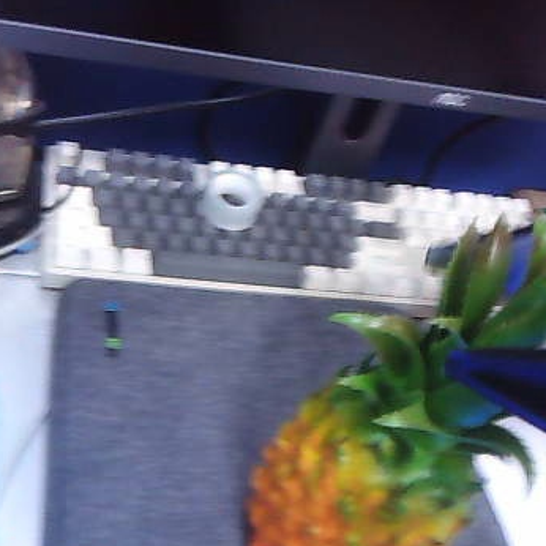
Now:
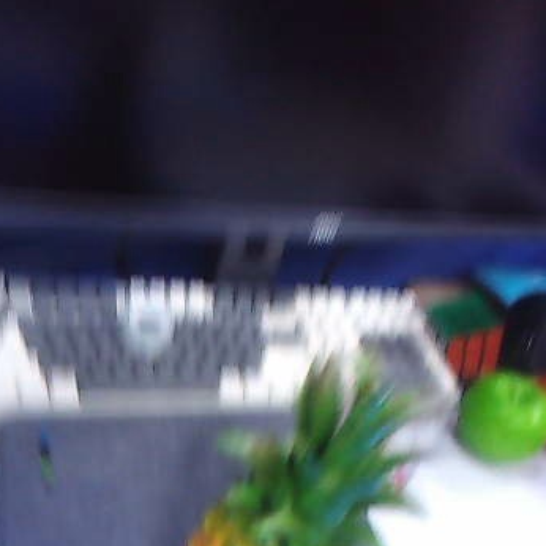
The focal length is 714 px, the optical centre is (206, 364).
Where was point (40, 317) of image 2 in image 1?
[113, 180]
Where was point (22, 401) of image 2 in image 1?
[90, 269]
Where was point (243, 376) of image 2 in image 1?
[334, 265]
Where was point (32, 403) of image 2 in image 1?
[100, 272]
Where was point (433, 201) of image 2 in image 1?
out of view
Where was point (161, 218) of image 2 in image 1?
[269, 60]
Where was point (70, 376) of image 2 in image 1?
[143, 250]
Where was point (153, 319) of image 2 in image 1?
[238, 189]
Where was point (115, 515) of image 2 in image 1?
[186, 399]
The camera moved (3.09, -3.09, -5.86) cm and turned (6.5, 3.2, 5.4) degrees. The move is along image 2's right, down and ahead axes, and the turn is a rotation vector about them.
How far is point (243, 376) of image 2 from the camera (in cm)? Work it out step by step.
Same point in image 1: (334, 265)
Lens distortion: small
With the camera's turn undone = (334, 265) rotated by (-6.5, -3.2, -5.4) degrees = (286, 337)
Disparity in x = 286 - 243 = 43 px
Pixels from centre = 286 - 206 = 80 px
Depth = (focal length · move right - pixels from centre · move ahead) / disparity = (714 · 3.09 - 80 · (-5.86)) / 43 = (2206.26 - (-468.8)) / 43 = 2675.06 / 43 = 62.2 cm
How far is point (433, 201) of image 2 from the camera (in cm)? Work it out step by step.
Same point in image 1: out of view, so can't triangulate
Depth by eye ≈ 59.2 cm
